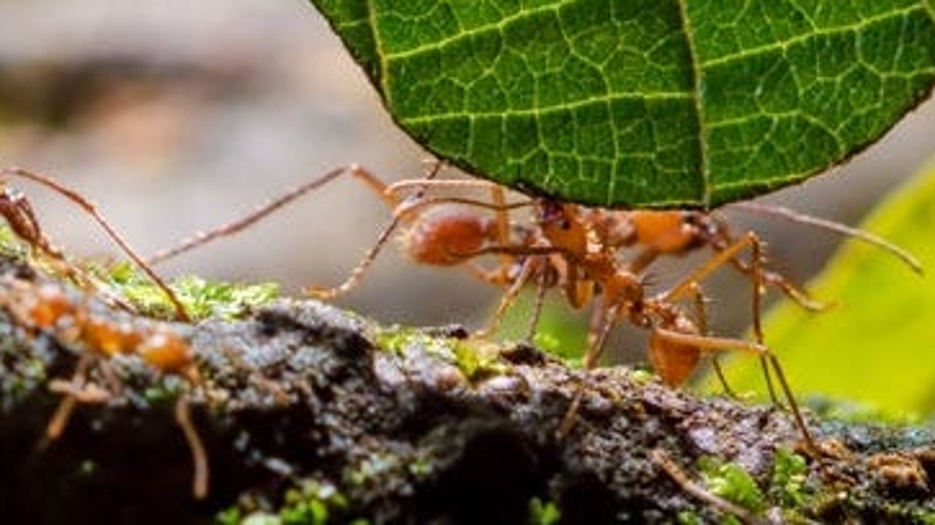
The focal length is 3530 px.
Say the depth of point (761, 150). [mm] A rough figure will do. Format: JSON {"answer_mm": 63}
distance camera the ant at pixel (573, 258)
[mm] A rough figure will do. Format: JSON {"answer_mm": 76}
Taking depth into account, what's the distance between point (305, 397) and the ant at pixel (573, 258), in mm? A rough figure will do. Format: JSON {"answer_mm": 16}
Check: point (52, 335) nearer than 100 mm to camera? Format: JSON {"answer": true}
